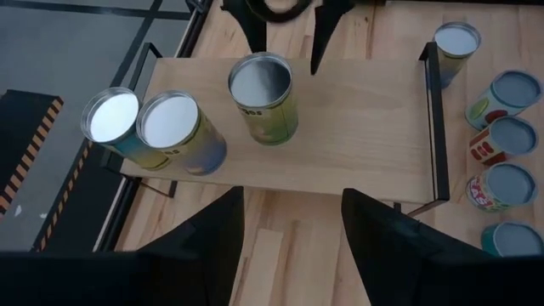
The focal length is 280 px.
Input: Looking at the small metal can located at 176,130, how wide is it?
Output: 6.0 centimetres.
